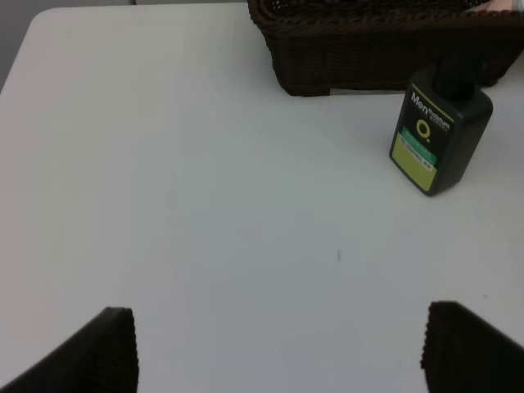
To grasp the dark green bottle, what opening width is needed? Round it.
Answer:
Maybe 6 cm.
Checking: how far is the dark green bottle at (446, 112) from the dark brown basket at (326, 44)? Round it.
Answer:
I get 14 cm.
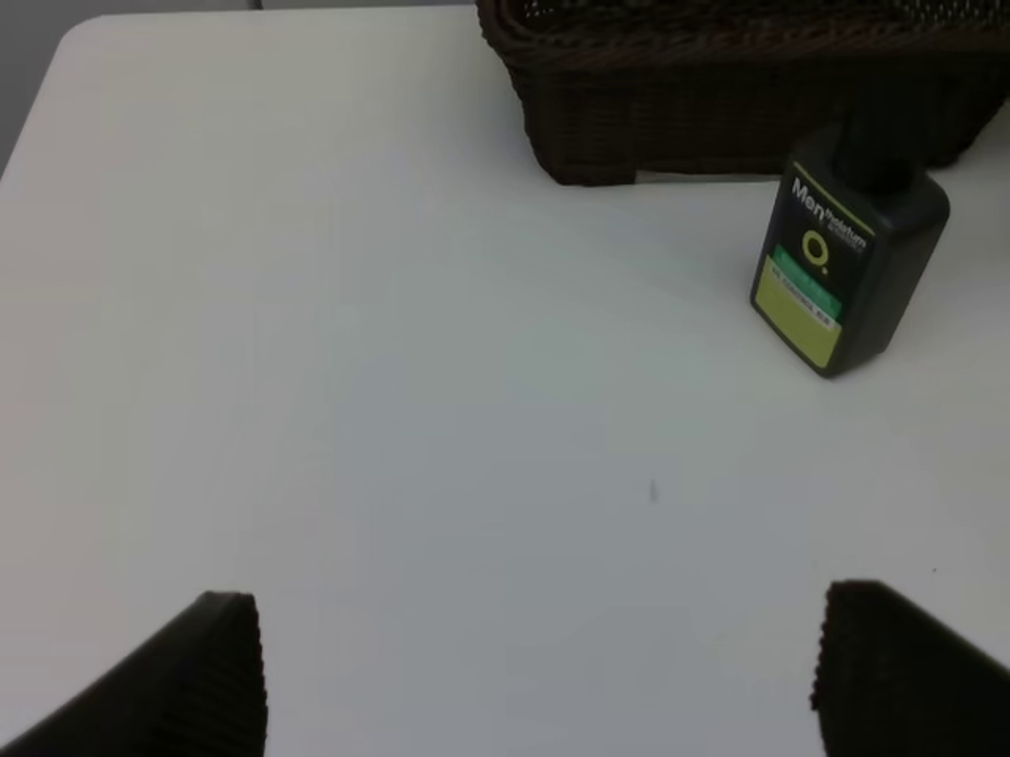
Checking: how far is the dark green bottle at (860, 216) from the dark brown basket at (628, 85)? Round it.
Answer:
I get 14 cm.
